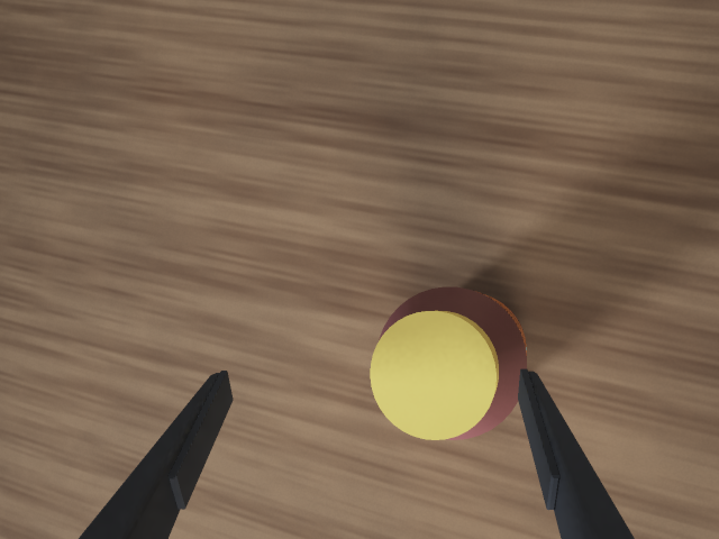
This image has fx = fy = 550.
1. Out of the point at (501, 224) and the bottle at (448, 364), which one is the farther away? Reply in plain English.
Of the two, the point at (501, 224) and the bottle at (448, 364), the farther is the point at (501, 224).
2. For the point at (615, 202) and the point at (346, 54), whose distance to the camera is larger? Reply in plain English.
From the camera's viewpoint, the farther of the point at (615, 202) and the point at (346, 54) is the point at (346, 54).
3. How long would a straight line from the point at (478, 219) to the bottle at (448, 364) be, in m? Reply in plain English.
The real-world distance between the point at (478, 219) and the bottle at (448, 364) is approximately 0.110m.
